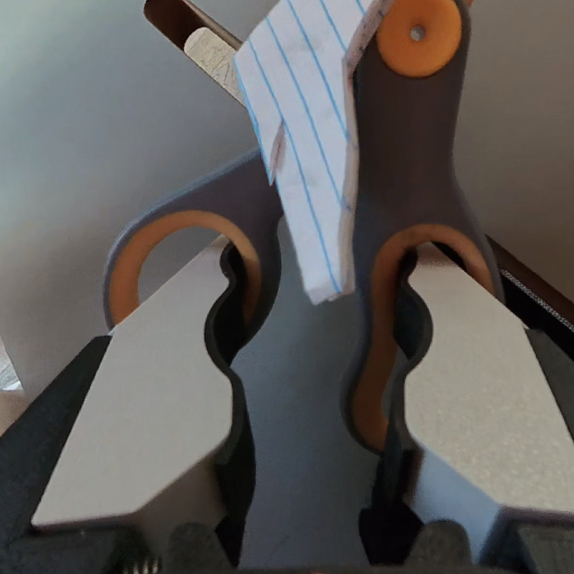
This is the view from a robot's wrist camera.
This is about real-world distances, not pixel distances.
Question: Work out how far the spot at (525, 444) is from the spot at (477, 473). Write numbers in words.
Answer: Ten millimetres

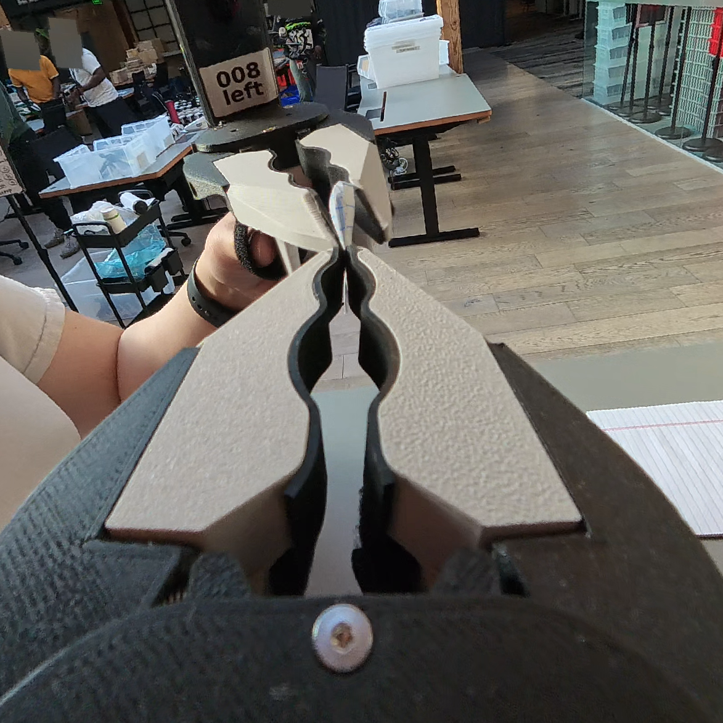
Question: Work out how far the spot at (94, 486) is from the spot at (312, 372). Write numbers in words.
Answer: Forty-seven millimetres

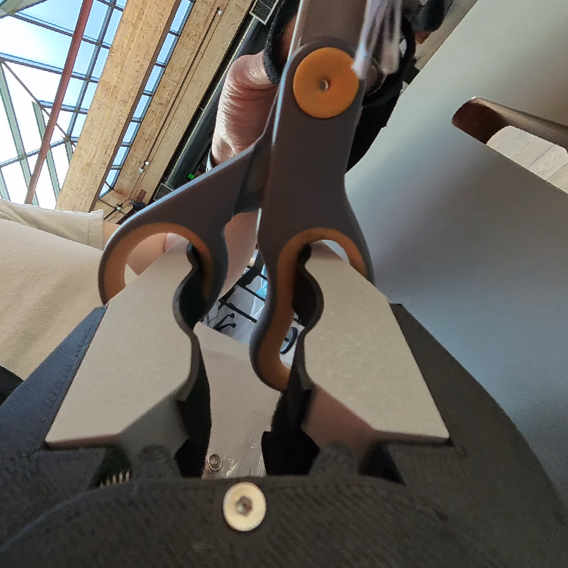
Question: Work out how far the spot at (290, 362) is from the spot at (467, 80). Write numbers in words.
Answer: Two hundred thirty-four millimetres

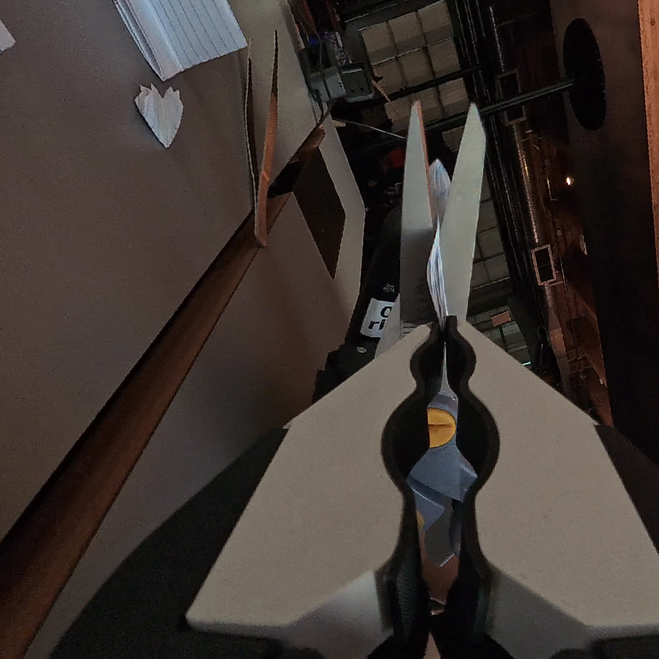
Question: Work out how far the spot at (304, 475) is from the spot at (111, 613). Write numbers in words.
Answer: Thirty millimetres

